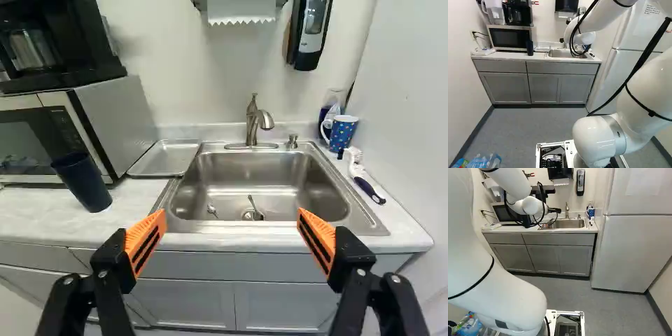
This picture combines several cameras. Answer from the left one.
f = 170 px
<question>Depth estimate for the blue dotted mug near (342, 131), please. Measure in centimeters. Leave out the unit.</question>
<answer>65.9</answer>
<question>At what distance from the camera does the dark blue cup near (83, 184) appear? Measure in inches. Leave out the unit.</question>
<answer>17.1</answer>
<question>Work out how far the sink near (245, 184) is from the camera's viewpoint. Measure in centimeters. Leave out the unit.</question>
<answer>84.6</answer>
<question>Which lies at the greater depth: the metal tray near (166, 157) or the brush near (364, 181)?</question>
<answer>metal tray</answer>
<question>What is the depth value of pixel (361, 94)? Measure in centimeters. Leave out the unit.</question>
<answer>63.2</answer>
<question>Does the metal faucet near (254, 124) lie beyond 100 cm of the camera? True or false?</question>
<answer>false</answer>
